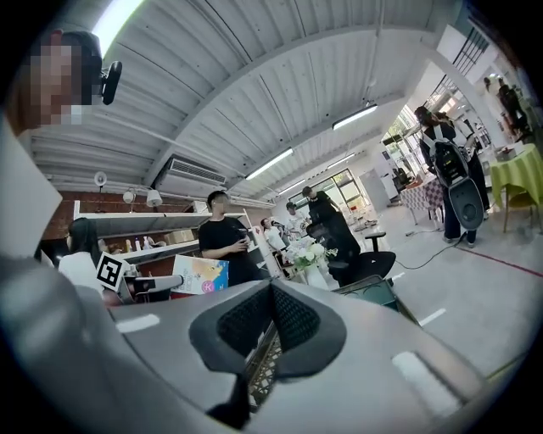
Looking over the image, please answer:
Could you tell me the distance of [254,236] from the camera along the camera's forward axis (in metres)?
3.093

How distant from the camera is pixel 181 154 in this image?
1764 mm

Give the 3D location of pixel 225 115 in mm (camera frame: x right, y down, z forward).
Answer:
(-671, -1459, 1509)

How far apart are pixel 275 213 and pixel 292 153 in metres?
2.731

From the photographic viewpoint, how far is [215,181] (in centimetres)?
248.6

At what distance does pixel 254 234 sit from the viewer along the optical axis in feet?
10.193

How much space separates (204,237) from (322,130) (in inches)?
119.65

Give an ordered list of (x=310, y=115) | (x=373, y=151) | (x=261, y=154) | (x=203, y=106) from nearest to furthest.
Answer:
1. (x=203, y=106)
2. (x=310, y=115)
3. (x=261, y=154)
4. (x=373, y=151)

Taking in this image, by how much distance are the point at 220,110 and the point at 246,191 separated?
3095mm

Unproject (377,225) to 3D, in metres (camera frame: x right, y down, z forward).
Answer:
(3.219, 0.259, 3.226)

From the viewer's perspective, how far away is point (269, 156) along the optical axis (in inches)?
114.21

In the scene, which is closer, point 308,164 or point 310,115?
point 310,115

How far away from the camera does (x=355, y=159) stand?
4629mm

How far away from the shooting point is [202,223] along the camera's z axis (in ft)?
7.657

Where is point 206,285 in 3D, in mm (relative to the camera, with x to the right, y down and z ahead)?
(-155, 164, 264)

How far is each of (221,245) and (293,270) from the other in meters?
2.269

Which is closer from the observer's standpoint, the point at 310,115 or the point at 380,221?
the point at 310,115

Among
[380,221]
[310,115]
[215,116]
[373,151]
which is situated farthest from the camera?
[373,151]

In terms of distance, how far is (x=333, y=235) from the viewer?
1304 millimetres

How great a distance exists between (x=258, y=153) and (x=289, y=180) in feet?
6.884

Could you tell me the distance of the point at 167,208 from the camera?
6.548 feet

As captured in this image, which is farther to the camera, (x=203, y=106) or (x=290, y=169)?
(x=290, y=169)

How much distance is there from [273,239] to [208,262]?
102.65 inches
